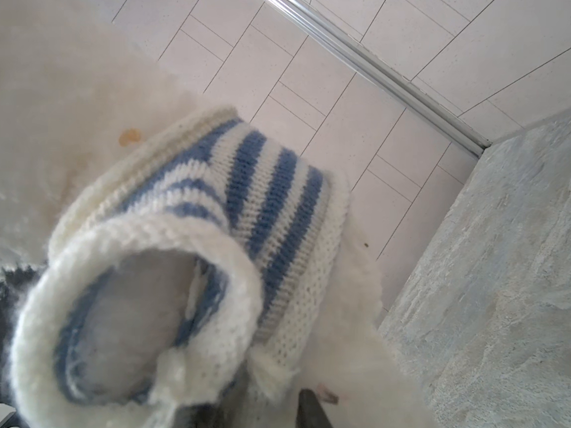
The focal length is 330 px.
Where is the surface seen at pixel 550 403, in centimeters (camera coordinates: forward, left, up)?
(31.7, -23.1, -15.6)

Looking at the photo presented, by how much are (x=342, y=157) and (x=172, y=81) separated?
2.203 feet

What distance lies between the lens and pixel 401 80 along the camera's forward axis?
29.42 inches

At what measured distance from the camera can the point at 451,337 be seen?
1.546 ft

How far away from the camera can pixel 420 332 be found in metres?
0.535

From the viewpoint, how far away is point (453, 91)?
0.702 metres

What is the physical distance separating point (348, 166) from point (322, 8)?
31.7 centimetres

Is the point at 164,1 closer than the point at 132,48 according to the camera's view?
No

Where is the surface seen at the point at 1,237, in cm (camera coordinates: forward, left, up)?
(8.2, 7.6, -0.6)

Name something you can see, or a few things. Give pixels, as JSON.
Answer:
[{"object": "sleeve cuff", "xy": [241, 284]}]

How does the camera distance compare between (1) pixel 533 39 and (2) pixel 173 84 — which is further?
(1) pixel 533 39

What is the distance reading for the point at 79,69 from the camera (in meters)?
0.088

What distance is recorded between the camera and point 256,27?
2.473ft

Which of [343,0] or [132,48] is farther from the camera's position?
[343,0]

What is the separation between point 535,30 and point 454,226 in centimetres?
29.8

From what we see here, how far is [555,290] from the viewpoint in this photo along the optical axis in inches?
15.09

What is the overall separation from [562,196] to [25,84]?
562mm

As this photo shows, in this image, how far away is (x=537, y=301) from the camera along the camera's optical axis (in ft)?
1.298
